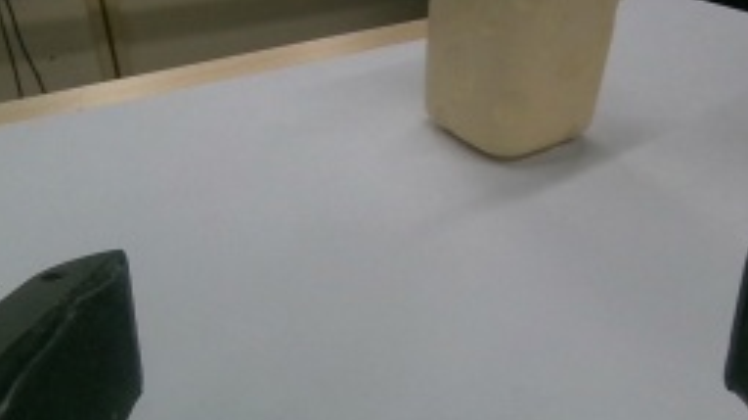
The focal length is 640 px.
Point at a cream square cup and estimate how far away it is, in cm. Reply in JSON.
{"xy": [523, 7], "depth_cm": 30.2}
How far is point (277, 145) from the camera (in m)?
0.37
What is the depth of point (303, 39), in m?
1.74
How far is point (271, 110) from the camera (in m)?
0.41
